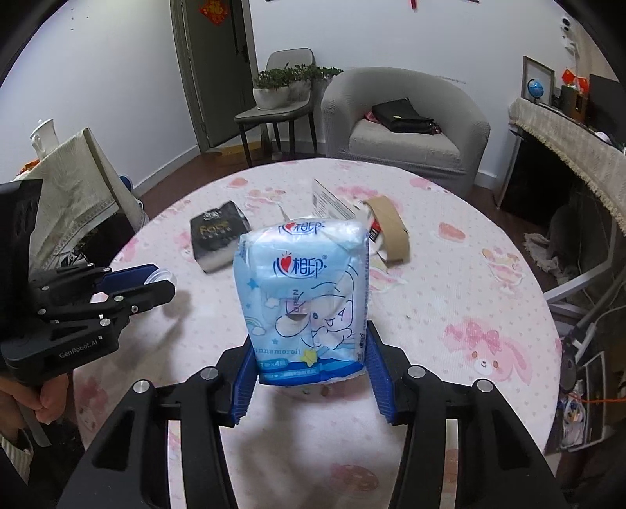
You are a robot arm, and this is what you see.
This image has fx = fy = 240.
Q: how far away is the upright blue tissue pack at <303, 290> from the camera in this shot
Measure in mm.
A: 94
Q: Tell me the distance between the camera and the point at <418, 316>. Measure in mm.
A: 160
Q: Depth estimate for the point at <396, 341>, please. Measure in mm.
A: 150
